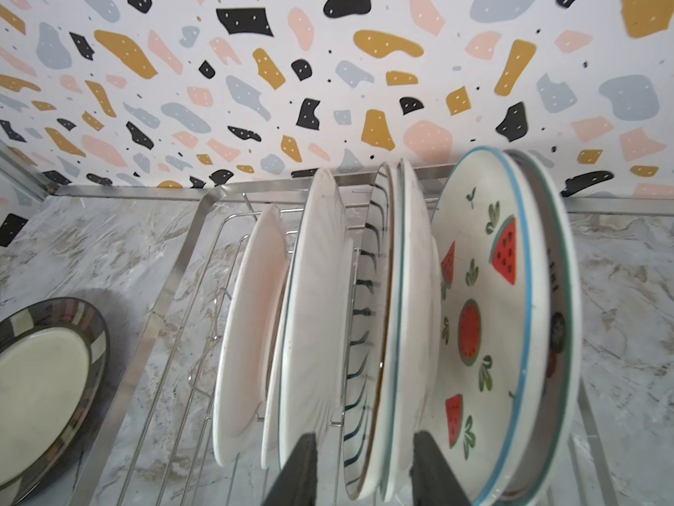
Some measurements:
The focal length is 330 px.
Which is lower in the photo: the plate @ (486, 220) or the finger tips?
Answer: the finger tips
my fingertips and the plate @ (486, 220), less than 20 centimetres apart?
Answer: yes
